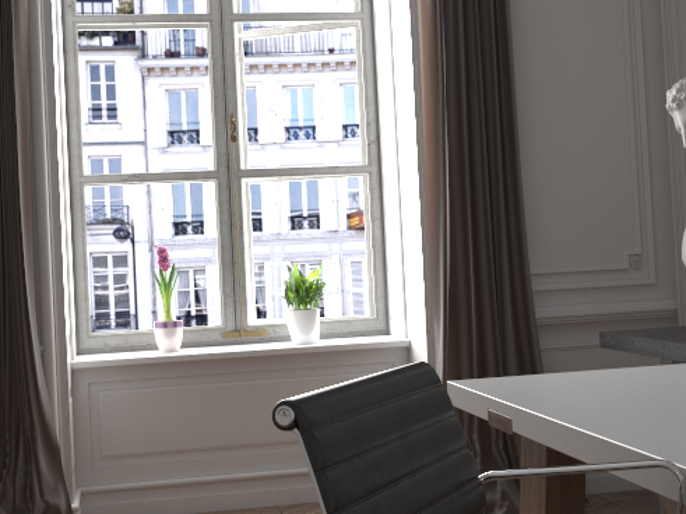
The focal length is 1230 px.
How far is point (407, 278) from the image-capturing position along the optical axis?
5.52 m

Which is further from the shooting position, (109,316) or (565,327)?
(109,316)

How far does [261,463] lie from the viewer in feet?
17.9

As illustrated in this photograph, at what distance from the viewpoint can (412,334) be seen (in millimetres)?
5473

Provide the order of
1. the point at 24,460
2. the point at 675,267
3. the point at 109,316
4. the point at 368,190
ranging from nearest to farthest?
the point at 24,460 < the point at 675,267 < the point at 368,190 < the point at 109,316

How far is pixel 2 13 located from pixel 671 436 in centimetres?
353

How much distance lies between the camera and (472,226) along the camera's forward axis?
5.17 metres

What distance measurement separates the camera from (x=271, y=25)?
8.68m

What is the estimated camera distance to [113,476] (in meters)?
5.35

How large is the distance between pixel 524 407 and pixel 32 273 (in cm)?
270

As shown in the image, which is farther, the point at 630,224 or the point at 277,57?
the point at 277,57

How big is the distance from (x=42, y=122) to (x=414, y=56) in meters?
1.56

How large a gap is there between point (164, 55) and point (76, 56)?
297 centimetres

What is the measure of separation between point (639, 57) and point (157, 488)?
2819mm

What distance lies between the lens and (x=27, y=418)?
189 inches

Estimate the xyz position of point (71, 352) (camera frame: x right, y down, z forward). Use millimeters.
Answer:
(-1157, 407, 5317)

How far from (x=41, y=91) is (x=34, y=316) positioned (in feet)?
2.92

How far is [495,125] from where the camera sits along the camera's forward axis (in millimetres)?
5138

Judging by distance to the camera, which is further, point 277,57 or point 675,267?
point 277,57

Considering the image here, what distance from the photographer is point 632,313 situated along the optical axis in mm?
5349

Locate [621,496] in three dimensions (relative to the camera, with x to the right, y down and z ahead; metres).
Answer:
(1.18, 1.02, 5.25)

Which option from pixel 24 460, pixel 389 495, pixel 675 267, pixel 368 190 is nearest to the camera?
pixel 389 495

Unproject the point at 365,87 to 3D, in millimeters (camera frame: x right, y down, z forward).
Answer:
(107, -810, 5865)
